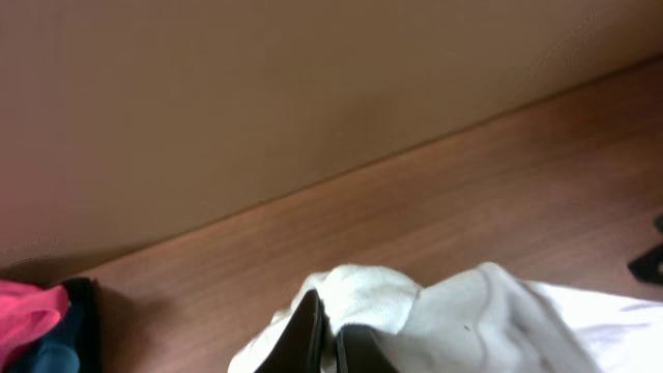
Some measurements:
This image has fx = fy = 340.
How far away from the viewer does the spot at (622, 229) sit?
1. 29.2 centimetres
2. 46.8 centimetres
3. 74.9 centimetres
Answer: 2
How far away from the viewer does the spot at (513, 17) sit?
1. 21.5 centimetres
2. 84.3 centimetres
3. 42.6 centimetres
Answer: 3
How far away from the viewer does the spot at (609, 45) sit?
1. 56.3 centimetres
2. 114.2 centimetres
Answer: 1
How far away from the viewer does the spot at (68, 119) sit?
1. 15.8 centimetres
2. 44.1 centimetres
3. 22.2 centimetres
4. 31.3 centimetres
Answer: 4
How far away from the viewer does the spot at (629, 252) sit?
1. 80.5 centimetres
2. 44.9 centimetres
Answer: 2
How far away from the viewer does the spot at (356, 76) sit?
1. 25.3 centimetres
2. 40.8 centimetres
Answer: 2
